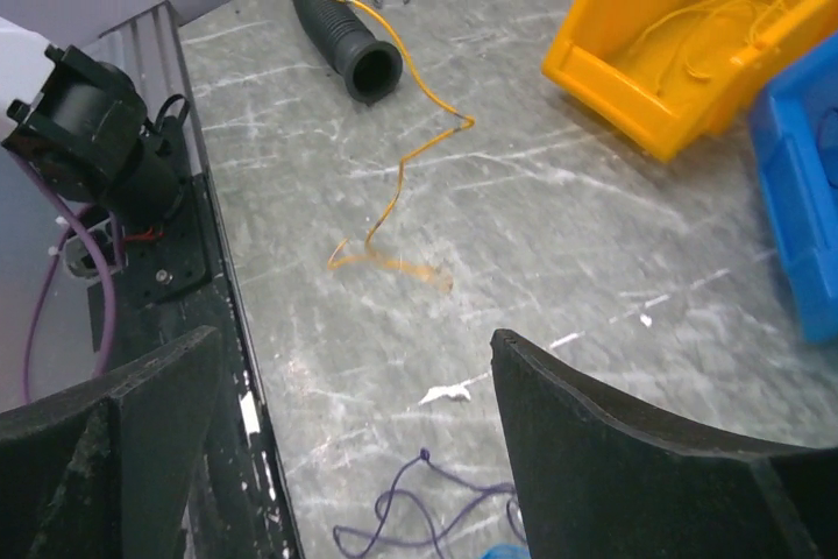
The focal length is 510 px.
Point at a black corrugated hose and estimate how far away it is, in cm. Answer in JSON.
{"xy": [362, 57], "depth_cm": 40.9}
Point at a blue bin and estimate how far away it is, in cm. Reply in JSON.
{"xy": [804, 111], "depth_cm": 29.9}
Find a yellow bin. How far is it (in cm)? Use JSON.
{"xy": [667, 63], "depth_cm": 38.5}
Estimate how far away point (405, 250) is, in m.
0.381
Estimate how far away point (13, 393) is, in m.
0.420
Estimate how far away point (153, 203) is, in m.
0.419
